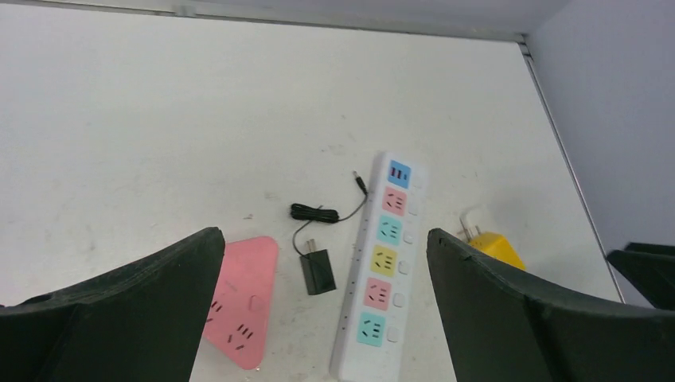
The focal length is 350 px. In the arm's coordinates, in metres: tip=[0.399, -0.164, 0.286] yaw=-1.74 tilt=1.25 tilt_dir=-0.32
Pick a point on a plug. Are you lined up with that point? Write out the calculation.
Plug: pixel (315, 262)
Where the gripper would land if it went straight down: (237, 279)
Error right in the picture ≈ 0.087 m
Error up in the picture ≈ 0.024 m
Picture right, in the arm's axes = (cos(yaw), sin(yaw)) = (cos(-1.74), sin(-1.74)) = (-0.168, -0.986)
Picture up, in the arm's axes = (-sin(yaw), cos(yaw)) = (0.986, -0.168)
Move = error right * picture right + error up * picture up = 0.087 * (-0.168, -0.986) + 0.024 * (0.986, -0.168) = (0.009, -0.090) m
New position = tip + move = (0.399, -0.164) + (0.009, -0.090) = (0.408, -0.254) m
Distance to move = sqrt(0.009^2 + (-0.090)^2) = 0.090 m
Lined up (within 0.02 m)? 0.090 >= 0.02, so no
